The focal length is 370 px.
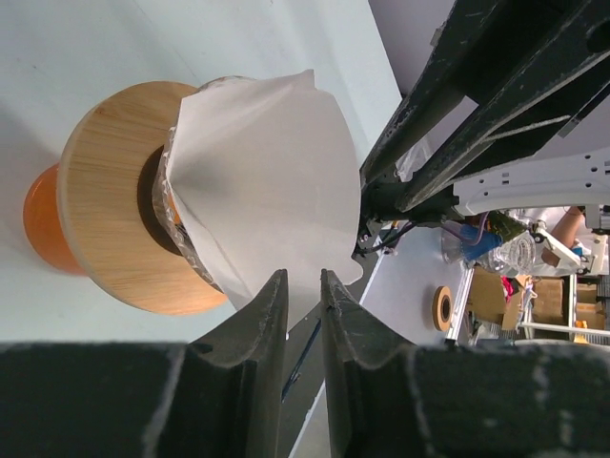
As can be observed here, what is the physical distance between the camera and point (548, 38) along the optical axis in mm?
120

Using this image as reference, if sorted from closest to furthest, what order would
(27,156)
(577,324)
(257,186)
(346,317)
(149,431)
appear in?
(149,431) → (346,317) → (257,186) → (27,156) → (577,324)

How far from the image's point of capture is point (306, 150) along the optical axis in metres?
0.189

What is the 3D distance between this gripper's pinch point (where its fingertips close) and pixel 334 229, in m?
0.049

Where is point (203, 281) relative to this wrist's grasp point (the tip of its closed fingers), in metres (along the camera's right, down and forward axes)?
(-0.054, 0.009, 0.048)

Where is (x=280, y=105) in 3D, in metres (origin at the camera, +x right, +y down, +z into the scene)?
(-0.013, -0.060, 0.176)

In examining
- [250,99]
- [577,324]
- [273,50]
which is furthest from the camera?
[577,324]

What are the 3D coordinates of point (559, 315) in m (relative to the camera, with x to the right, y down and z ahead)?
(2.558, 0.851, 3.763)

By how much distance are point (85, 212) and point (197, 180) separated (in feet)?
0.193

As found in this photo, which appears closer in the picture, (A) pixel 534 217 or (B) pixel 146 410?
(B) pixel 146 410

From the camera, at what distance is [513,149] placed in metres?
0.166

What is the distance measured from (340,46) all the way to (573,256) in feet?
4.606

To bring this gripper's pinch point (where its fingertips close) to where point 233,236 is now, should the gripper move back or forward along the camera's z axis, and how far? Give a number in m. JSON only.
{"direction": "forward", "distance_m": 0.035}

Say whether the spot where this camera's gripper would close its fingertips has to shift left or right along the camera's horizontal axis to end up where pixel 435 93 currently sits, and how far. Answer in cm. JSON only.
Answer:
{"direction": "right", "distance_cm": 4.9}

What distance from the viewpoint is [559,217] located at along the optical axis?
4.973ft

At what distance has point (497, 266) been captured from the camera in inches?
40.84

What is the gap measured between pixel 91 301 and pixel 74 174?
0.170m

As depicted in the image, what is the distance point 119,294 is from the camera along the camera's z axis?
164 mm

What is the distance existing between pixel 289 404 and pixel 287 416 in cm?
1.4

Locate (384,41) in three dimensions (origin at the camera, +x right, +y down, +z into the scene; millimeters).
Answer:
(153, -381, 741)

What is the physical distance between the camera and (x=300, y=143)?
18.8 centimetres

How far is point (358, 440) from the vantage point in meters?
0.057

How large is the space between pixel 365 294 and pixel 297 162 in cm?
44.5

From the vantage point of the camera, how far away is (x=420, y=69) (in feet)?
2.487

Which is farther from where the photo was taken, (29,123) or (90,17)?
(90,17)

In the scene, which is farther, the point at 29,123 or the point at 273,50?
the point at 273,50

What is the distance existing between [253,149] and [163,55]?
0.215 meters
